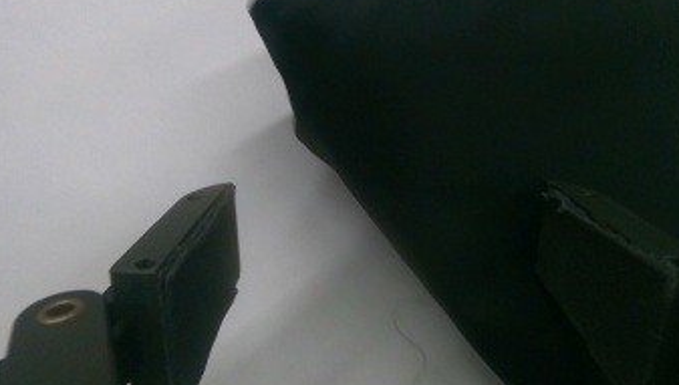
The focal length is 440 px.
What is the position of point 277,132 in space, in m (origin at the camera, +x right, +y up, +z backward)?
(-0.025, 0.025, -0.177)

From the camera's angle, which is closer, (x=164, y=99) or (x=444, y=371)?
(x=444, y=371)

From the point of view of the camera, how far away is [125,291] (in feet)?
0.216

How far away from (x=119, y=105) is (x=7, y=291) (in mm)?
82

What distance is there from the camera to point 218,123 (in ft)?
0.586

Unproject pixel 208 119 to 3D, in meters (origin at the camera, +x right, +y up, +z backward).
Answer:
(-0.054, 0.030, -0.180)

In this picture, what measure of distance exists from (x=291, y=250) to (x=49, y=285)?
7.8 centimetres

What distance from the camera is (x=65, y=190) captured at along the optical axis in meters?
0.160

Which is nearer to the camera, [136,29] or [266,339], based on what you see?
[266,339]

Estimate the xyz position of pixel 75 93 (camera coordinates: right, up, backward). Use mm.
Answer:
(-113, 42, -186)

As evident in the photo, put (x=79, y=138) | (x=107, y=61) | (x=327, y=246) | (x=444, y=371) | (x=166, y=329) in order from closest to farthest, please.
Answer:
(x=166, y=329), (x=444, y=371), (x=327, y=246), (x=79, y=138), (x=107, y=61)

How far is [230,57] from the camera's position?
201 mm

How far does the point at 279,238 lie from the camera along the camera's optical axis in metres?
0.151

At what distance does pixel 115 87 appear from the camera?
18.9cm

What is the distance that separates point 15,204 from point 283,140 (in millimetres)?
99

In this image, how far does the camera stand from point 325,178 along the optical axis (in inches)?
6.50

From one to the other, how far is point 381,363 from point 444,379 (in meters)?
0.019

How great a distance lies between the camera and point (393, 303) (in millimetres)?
140

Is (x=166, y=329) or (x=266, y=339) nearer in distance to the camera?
(x=166, y=329)

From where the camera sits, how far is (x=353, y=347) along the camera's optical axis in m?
0.132

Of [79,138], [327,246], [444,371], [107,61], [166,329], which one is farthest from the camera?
[107,61]

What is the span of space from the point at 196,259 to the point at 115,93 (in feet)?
0.460

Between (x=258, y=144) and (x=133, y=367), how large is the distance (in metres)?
0.115
